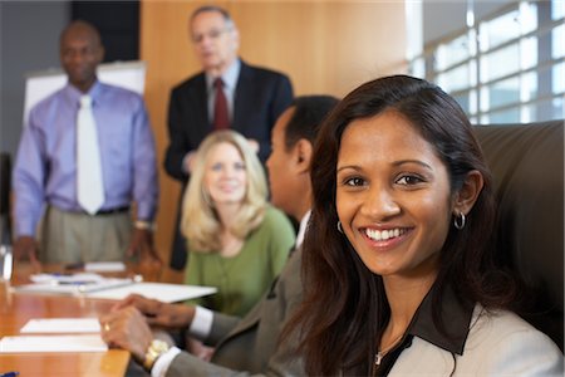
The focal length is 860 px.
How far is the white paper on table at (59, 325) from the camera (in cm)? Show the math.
Opposite edges: (23, 326), (100, 325)
Physical span ≈ 19.3 cm
Apparent span = sqrt((100 - 23)^2 + (326 - 325)^2) = 77 px
Depth = focal length * physical span / apparent span = 860 * 19.3 / 77 = 215.6 cm
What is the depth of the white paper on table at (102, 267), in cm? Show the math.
Opposite edges: (84, 266), (126, 266)
Physical span ≈ 17.0 cm
Apparent span = 126 - 84 = 42 px
Depth = focal length * physical span / apparent span = 860 * 17.0 / 42 = 348.1 cm
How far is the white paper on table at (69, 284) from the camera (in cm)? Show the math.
Opposite edges: (32, 281), (138, 281)
Physical span ≈ 35.7 cm
Apparent span = 138 - 32 = 106 px
Depth = focal length * physical span / apparent span = 860 * 35.7 / 106 = 289.6 cm
